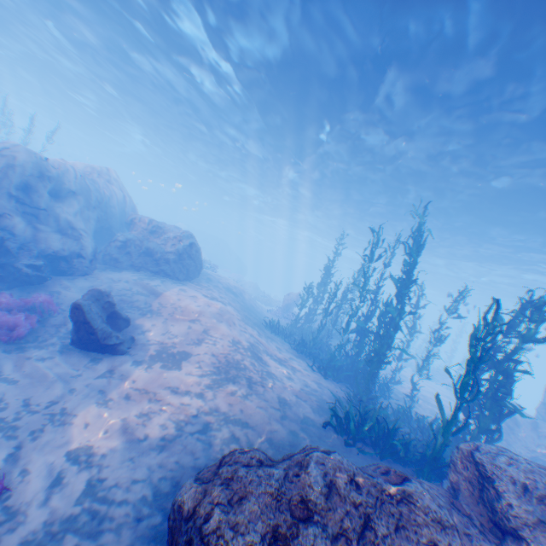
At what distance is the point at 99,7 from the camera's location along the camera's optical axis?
14641 mm

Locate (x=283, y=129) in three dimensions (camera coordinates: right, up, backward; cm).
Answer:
(73, 981, -1862)

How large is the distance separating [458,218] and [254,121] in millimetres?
16650

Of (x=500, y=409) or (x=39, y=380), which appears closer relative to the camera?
(x=39, y=380)

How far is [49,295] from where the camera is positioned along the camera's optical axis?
935 centimetres

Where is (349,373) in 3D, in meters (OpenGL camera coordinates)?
(3.27, -4.30, -11.70)

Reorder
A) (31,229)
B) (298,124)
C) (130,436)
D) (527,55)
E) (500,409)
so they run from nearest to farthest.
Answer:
(130,436) < (500,409) < (527,55) < (31,229) < (298,124)

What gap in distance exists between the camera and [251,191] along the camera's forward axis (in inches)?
1430

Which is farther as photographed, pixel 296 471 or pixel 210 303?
pixel 210 303

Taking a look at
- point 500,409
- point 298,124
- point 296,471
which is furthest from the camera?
point 298,124

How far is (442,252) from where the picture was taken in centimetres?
2884

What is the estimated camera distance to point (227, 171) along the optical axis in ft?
106

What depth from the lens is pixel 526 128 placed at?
36.5 ft

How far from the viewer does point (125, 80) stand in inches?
837

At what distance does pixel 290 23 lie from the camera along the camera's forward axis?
11000 mm

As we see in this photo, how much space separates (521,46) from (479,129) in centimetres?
390

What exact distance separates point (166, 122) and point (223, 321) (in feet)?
76.5

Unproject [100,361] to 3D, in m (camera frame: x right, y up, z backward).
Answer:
(-4.86, -2.48, -7.68)

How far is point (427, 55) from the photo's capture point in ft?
32.8

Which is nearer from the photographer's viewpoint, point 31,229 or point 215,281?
point 31,229

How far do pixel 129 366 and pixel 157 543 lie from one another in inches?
177

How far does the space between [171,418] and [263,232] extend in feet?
199

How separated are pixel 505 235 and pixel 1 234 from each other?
28.7 meters
